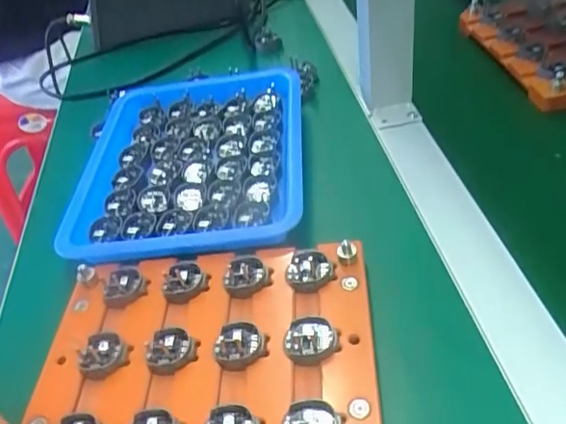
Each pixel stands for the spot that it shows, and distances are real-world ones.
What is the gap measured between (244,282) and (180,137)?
193 millimetres

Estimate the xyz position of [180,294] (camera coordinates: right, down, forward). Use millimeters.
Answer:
(-63, 51, 344)

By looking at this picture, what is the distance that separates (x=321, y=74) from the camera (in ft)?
1.82

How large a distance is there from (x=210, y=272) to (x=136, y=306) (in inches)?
1.99

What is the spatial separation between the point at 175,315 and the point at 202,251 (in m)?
0.05

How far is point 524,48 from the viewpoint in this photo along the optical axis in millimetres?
511

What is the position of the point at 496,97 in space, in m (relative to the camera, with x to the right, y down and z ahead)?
(0.250, -0.134, 0.652)

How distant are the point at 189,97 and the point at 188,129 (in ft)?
0.11

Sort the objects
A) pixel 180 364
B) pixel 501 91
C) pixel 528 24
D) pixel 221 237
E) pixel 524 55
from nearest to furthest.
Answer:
1. pixel 180 364
2. pixel 221 237
3. pixel 524 55
4. pixel 528 24
5. pixel 501 91

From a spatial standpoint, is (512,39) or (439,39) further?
(512,39)

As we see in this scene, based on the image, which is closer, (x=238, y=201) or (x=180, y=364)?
(x=180, y=364)

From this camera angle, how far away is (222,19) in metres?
0.68

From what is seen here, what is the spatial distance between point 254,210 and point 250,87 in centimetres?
16.8

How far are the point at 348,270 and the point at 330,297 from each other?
23 mm

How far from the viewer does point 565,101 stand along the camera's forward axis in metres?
0.47

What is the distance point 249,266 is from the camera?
1.148ft

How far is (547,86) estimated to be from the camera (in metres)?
0.47

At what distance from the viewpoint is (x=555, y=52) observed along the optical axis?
51.0 centimetres

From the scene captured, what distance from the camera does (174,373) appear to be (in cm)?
30.6

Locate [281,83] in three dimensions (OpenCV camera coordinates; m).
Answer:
(-0.001, -0.117, 0.507)

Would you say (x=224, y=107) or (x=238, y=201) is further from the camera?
(x=224, y=107)

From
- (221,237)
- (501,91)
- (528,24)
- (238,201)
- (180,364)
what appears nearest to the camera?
(180,364)

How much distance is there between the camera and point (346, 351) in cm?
29.9
